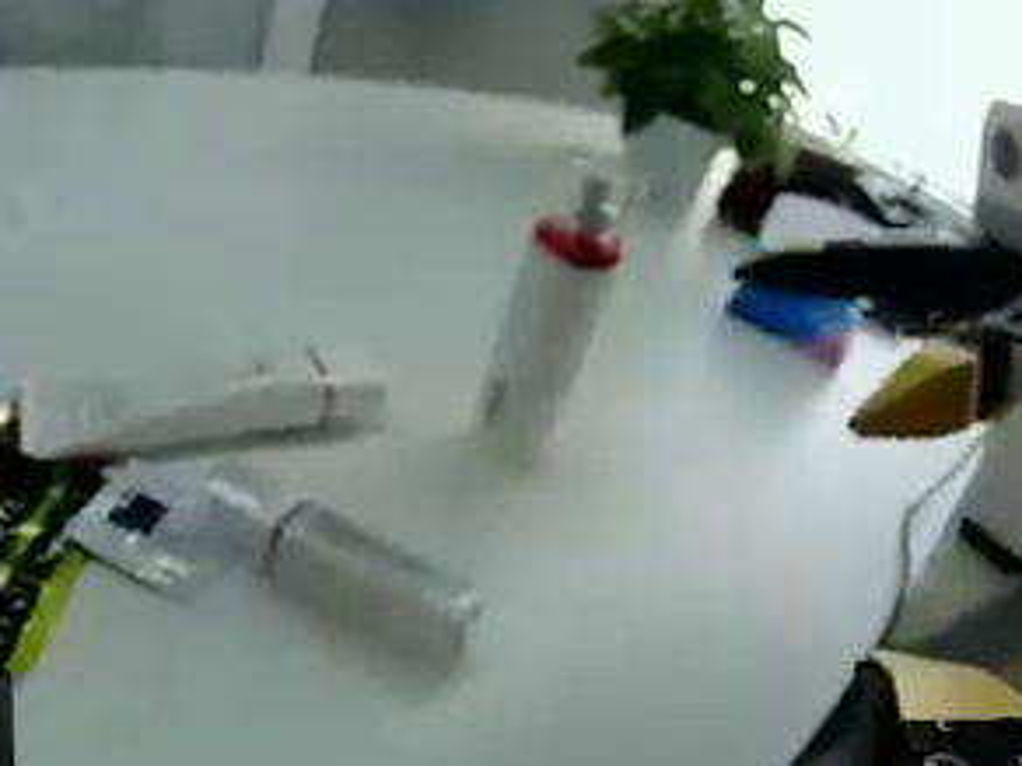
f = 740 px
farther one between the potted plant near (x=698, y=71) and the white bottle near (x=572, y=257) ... potted plant
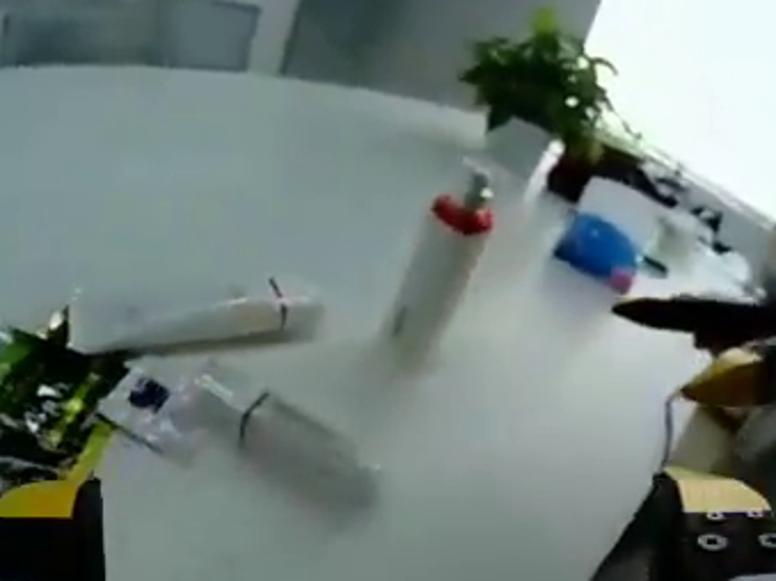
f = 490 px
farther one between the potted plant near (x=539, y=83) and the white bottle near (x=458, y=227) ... potted plant
